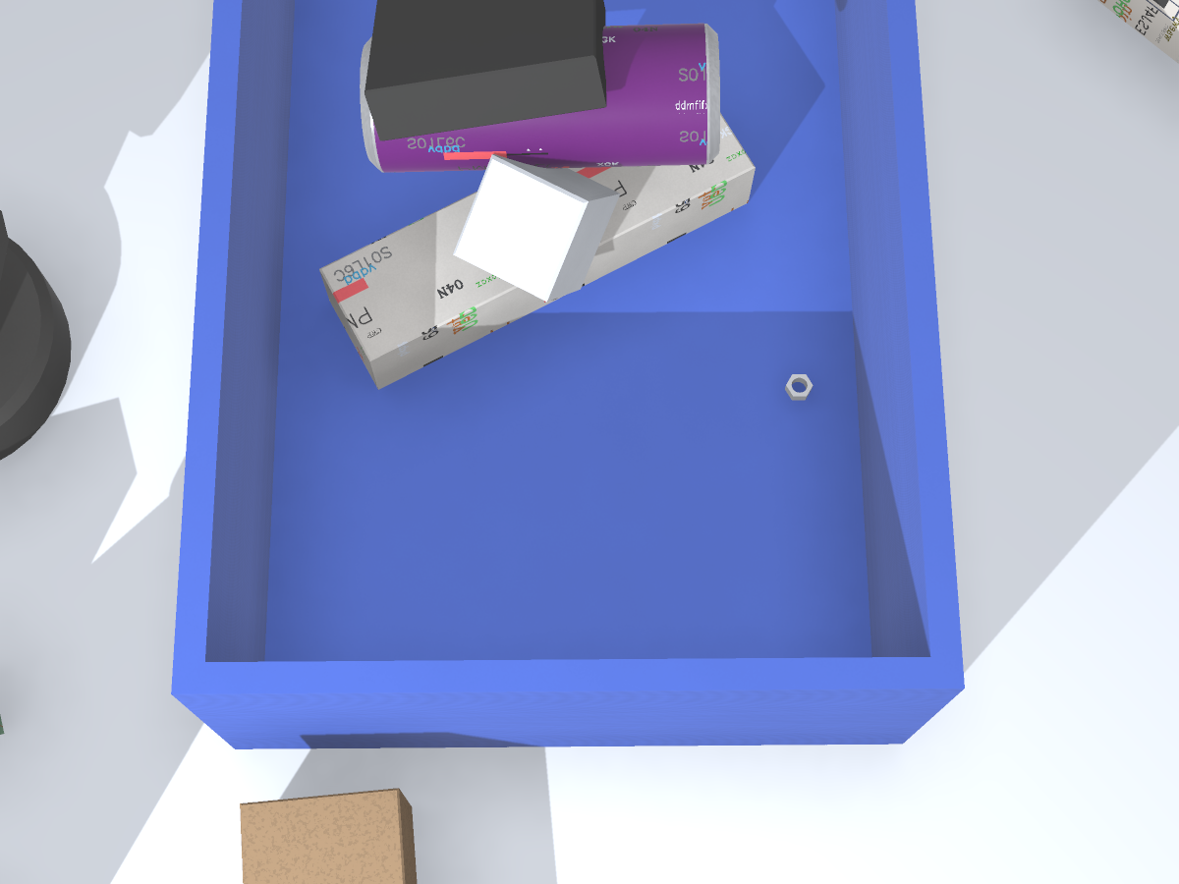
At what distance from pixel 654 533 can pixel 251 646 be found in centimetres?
16.6

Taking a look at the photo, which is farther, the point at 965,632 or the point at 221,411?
the point at 965,632

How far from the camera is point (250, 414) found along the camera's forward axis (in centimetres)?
69.5

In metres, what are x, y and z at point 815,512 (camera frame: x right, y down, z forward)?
(0.091, 0.028, 0.746)

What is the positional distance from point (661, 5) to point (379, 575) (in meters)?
0.284

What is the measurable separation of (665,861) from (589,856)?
2.9 centimetres

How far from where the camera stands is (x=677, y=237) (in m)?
0.780

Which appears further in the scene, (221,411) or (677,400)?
(677,400)

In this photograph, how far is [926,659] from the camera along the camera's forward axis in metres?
0.609

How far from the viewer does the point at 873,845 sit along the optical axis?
2.324ft

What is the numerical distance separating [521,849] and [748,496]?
0.547 ft

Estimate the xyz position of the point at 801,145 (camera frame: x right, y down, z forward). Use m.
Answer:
(0.091, -0.128, 0.797)

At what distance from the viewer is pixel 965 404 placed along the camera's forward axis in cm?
76.4

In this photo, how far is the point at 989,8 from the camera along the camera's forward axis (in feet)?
2.696

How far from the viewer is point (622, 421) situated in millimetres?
757

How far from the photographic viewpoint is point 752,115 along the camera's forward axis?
80.1cm

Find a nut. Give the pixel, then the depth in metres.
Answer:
[803, 380], 0.760 metres

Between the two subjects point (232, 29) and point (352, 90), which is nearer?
point (232, 29)
